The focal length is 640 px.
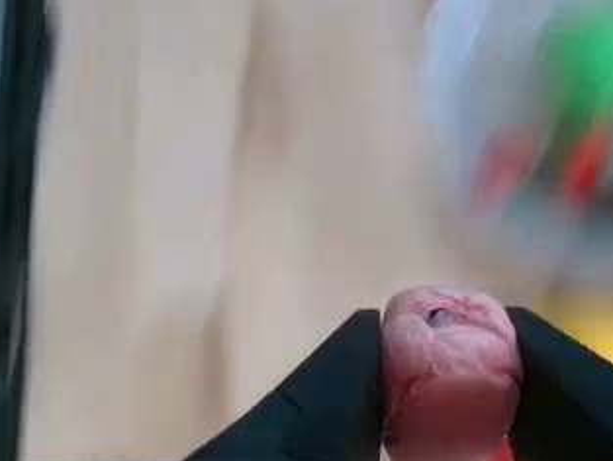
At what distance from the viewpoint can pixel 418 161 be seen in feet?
1.02

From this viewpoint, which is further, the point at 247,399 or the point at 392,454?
the point at 247,399

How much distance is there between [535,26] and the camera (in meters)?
0.32

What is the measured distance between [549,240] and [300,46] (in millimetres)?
163

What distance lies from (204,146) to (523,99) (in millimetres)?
164

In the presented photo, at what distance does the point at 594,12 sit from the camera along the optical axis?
12.69 inches

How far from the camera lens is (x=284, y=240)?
30.9 cm

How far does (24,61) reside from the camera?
35.6 centimetres

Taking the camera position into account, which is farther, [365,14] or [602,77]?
[365,14]

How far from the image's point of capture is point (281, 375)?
0.29m

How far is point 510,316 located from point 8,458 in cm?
26.6

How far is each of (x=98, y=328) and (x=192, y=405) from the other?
0.190 ft

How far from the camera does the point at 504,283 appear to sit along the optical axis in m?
0.29

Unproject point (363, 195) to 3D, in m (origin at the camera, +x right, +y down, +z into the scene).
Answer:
(0.029, -0.017, 0.310)

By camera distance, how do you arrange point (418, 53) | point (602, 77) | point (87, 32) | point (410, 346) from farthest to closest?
point (87, 32) → point (418, 53) → point (602, 77) → point (410, 346)

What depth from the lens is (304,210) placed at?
31.2 cm

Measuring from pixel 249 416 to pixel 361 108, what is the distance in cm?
26.9

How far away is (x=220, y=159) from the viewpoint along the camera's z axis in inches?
12.81

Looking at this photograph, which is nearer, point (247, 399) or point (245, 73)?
point (247, 399)

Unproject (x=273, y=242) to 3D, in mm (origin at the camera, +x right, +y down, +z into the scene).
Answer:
(-15, 6, 310)

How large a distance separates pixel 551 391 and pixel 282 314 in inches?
9.00

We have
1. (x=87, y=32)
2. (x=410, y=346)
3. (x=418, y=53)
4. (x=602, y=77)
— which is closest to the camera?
(x=410, y=346)

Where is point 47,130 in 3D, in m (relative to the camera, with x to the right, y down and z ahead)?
(-0.130, -0.051, 0.342)
